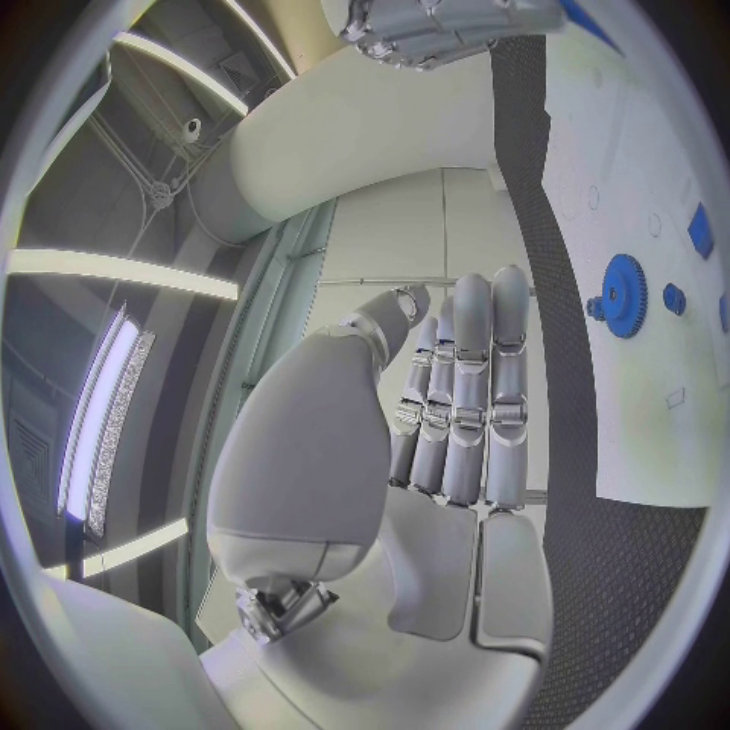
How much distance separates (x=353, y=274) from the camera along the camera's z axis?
1310 mm

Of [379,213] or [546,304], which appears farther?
[379,213]

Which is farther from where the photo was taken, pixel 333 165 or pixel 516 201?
pixel 333 165

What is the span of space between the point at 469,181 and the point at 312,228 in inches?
62.77

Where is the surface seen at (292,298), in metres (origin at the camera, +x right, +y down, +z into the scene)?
(-0.702, -0.505, 1.811)

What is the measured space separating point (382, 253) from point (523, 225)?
3.384ft

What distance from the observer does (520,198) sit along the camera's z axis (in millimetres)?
322

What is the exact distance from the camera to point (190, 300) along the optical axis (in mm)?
1262

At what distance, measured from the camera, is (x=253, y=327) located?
161.6 cm

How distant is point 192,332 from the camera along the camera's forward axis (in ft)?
4.111

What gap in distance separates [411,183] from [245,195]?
129.0 centimetres

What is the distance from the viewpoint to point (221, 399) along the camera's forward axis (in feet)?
4.185

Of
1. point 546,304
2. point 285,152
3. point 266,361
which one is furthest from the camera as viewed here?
point 266,361

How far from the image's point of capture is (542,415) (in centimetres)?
76.0

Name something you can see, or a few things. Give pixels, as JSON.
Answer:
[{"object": "gear", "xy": [621, 291]}]

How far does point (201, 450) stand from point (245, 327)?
0.843 metres

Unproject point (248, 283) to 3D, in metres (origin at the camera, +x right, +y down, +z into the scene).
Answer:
(-1.033, -0.574, 1.562)

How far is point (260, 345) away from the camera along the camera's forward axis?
66.51 inches
